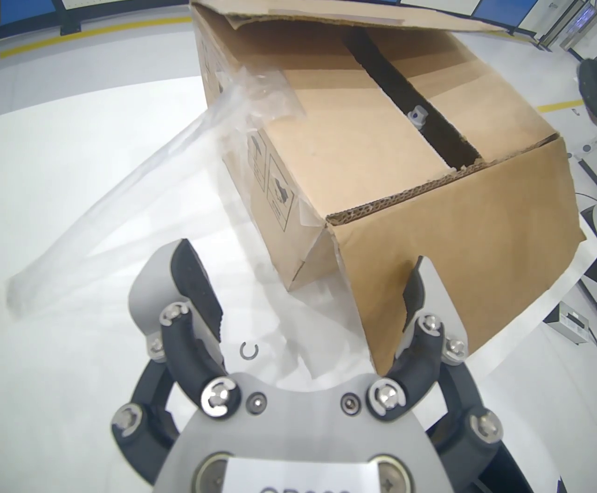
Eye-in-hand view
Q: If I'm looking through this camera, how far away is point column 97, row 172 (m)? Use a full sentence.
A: Measured from the camera, point column 97, row 172 is 0.268 m away.
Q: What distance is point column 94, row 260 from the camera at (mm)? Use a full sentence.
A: From where the picture was taken, point column 94, row 260 is about 230 mm away.
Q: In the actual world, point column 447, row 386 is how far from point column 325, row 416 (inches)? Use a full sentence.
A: Between point column 447, row 386 and point column 325, row 416, the distance is 1.9 in.
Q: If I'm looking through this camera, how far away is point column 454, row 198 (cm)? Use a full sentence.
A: Seen from the camera, point column 454, row 198 lies at a depth of 12.9 cm.
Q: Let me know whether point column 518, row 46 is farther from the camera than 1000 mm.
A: yes
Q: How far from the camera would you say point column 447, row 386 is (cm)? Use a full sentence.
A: Measured from the camera, point column 447, row 386 is 7.5 cm away.
